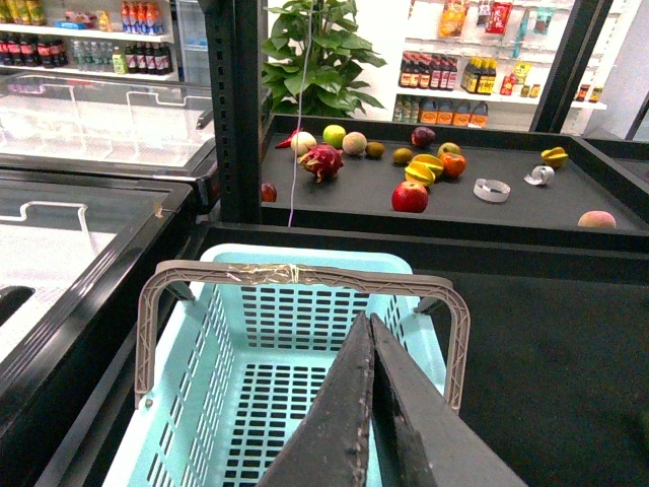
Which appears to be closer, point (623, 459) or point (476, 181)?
point (623, 459)

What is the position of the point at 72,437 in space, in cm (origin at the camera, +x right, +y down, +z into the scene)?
(-28.9, 22.5, 44.4)

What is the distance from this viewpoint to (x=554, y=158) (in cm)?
149.8

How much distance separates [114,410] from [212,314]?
0.163 meters

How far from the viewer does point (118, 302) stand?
1.806 feet

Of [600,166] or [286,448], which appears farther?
[600,166]

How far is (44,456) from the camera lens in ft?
1.348

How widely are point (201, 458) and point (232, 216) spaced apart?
0.532 metres

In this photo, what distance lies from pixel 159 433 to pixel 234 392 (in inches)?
9.39

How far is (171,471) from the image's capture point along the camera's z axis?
38.3 cm

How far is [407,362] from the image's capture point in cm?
7.8

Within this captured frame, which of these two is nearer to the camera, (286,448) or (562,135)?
(286,448)

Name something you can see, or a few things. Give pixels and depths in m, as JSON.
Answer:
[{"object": "grey-brown handle", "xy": [294, 274], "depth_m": 0.345}]

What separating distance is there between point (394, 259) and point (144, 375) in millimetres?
363

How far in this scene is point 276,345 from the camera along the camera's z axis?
668mm

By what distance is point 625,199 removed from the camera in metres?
1.288

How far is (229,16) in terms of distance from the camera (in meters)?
0.665

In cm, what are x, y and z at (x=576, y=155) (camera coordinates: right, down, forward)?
(95.9, -31.9, 156.3)
